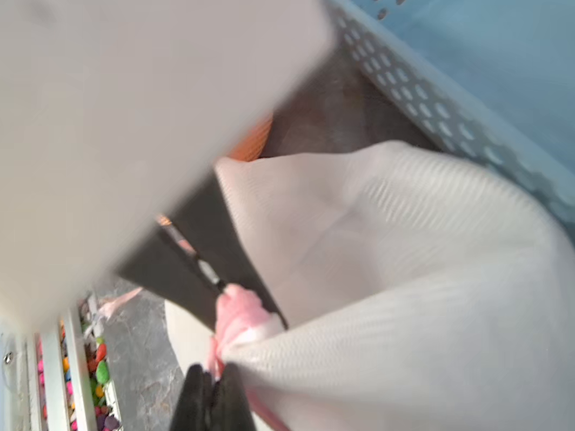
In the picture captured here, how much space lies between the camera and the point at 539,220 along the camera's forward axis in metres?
0.160

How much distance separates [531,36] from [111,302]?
338 mm

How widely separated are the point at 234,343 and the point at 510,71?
22.4 centimetres

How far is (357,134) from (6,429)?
0.363m

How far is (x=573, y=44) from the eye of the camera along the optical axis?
231 millimetres

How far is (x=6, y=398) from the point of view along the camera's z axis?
0.292 metres

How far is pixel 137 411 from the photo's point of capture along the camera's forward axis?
249 millimetres

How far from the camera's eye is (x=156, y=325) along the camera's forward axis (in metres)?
0.267

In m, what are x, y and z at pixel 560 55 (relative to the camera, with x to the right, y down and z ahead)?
(0.146, -0.084, 0.232)

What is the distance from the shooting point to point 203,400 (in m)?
0.084

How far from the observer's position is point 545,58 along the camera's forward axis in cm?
23.5

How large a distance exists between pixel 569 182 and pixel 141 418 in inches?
10.18

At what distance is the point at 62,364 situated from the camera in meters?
0.290

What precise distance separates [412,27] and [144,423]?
317mm

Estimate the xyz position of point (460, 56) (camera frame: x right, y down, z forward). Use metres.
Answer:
(0.105, -0.095, 0.253)

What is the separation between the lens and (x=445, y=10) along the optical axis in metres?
0.269

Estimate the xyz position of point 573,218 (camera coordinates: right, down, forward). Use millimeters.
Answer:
(97, 0, 154)
